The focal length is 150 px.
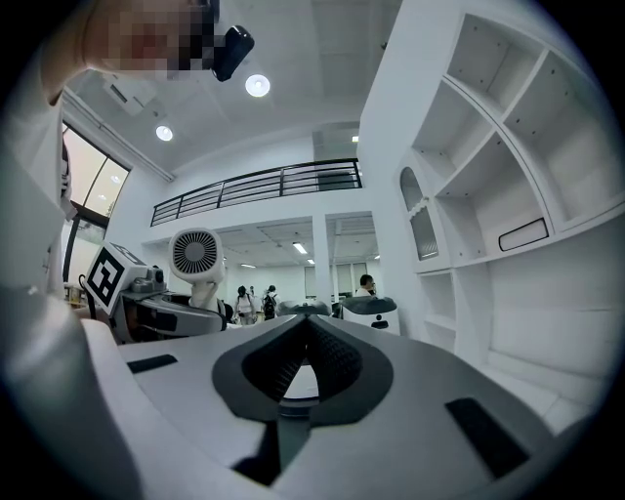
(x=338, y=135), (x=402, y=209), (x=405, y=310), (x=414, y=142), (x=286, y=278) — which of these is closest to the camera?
(x=414, y=142)

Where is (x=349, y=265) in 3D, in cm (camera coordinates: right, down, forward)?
(147.4, 76.5, 564.4)

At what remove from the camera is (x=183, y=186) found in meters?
3.780

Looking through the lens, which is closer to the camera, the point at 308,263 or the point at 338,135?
the point at 338,135

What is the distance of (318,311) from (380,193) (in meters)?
1.688

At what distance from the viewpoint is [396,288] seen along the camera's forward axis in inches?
61.13

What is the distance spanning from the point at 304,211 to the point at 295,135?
260.1 cm

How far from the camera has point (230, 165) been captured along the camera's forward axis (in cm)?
367.3

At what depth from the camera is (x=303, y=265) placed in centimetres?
568.6

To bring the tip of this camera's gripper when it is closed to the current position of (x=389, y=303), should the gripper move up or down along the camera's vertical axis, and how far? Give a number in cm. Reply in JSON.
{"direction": "down", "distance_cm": 51.5}

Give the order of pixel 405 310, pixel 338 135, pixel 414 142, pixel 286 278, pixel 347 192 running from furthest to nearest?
pixel 286 278
pixel 338 135
pixel 347 192
pixel 405 310
pixel 414 142

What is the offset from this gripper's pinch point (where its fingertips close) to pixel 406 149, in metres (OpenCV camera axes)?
(0.552, -0.600, 0.565)

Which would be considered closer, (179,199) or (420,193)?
(420,193)

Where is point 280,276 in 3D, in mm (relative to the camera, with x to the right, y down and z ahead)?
(-1186, 1212, 5583)

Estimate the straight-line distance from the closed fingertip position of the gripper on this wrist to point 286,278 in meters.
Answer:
5.651

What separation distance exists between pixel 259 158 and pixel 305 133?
1430mm

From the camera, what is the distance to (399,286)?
147.2 centimetres

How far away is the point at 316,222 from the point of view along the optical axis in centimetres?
247.3

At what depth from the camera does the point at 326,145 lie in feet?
12.563

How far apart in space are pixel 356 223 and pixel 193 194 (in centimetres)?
441.4

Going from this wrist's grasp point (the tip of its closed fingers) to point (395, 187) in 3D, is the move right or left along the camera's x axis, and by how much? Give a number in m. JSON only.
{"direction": "right", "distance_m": 0.583}

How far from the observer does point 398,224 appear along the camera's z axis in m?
1.427

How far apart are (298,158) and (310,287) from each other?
428.0 cm

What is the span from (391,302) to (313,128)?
424.4cm

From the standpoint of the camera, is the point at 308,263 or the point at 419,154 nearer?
the point at 419,154

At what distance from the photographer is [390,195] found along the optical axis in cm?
156.0

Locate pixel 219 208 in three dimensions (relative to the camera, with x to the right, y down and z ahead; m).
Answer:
(-2.029, -0.818, 2.902)
